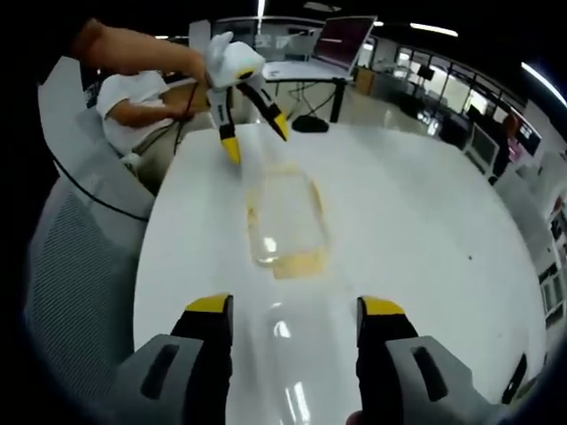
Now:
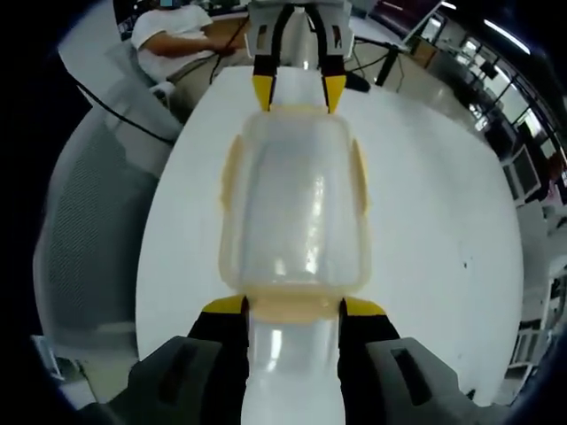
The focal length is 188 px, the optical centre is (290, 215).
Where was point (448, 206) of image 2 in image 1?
[434, 213]
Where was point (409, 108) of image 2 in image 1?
[369, 135]
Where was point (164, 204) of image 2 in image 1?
[149, 283]
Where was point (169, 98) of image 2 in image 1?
[137, 171]
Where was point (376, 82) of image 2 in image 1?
[331, 120]
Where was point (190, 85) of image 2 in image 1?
[156, 155]
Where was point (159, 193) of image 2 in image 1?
[141, 271]
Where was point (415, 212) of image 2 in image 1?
[406, 230]
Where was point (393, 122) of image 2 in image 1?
[359, 153]
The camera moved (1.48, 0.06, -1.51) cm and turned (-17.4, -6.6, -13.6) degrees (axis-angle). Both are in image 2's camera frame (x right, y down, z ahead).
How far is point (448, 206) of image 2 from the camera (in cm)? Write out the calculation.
Match in image 1: (434, 213)
Lens distortion: too large to triangulate
Estimated depth ≈ 28.3 cm
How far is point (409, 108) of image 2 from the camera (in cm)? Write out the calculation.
Match in image 1: (369, 135)
Lens distortion: too large to triangulate
Estimated depth ≈ 38.4 cm
